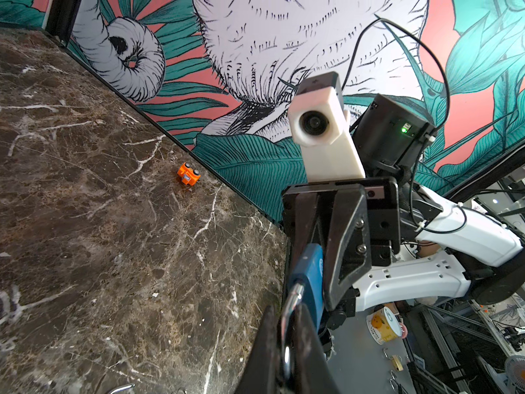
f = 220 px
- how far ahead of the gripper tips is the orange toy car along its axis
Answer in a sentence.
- To be level with the orange toy car, the gripper must still advance 0.381 m.
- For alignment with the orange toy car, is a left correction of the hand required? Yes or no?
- yes
